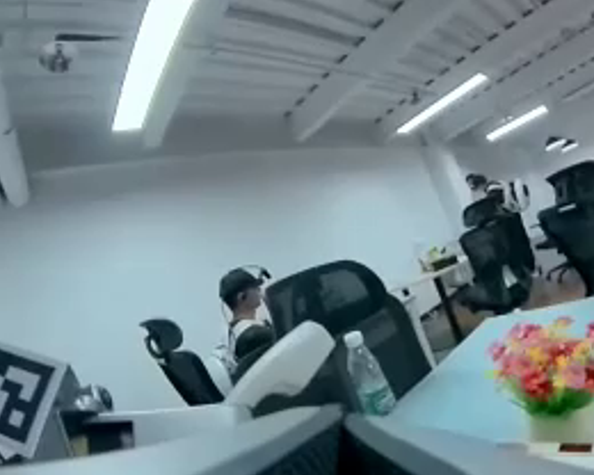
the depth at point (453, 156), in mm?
Maybe 4770 mm.

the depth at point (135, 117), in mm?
Maybe 2000 mm.

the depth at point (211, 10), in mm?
Maybe 1738 mm.

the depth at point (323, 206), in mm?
Maybe 3731 mm.

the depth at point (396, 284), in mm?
Maybe 3886 mm.

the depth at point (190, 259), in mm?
Maybe 2921 mm.

